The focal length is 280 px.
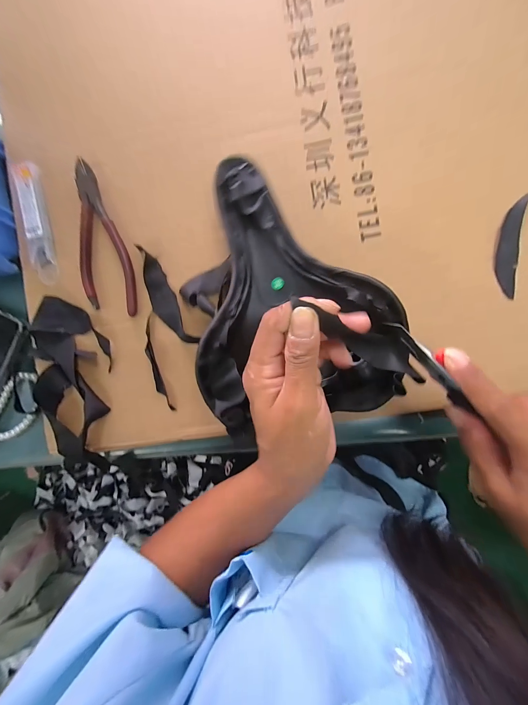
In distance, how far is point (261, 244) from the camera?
9.50 inches

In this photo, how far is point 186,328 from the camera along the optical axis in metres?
0.282

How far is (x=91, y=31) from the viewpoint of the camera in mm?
330

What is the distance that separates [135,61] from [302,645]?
60.2 cm

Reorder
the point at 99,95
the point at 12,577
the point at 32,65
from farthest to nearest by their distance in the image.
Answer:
the point at 12,577 > the point at 99,95 > the point at 32,65

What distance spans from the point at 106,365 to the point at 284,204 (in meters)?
0.249

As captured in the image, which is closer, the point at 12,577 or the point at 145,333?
the point at 145,333

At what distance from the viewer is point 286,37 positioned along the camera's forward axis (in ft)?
0.900

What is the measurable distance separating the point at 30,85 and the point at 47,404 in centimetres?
35.4

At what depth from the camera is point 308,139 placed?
0.275 m

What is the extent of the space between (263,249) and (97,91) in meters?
0.335

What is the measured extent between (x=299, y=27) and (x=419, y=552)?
1.565ft

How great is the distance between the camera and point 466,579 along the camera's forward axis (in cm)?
17.1

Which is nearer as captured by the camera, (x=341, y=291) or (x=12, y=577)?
(x=341, y=291)

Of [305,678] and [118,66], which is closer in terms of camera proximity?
[305,678]

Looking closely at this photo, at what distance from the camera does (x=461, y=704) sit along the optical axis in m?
0.123

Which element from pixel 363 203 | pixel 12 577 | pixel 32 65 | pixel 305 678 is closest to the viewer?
pixel 305 678

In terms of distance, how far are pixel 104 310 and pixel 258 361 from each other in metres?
0.212

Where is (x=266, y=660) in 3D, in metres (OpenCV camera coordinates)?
(0.001, 0.157, 0.140)

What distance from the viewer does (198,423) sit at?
29.3 centimetres

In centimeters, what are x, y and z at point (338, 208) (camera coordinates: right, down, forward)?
(7.3, -14.2, 27.2)

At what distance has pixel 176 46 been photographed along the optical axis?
1.225ft

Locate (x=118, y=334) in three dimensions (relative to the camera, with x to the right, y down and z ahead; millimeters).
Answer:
(-153, -19, 290)
